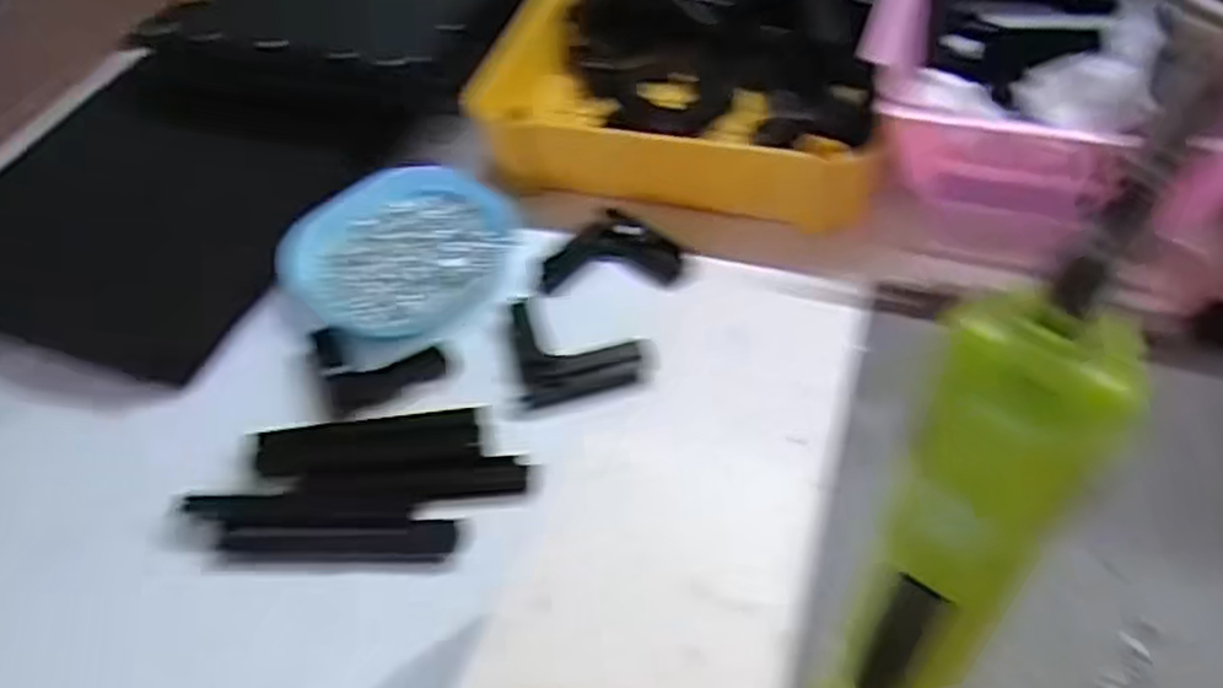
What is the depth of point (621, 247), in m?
0.553
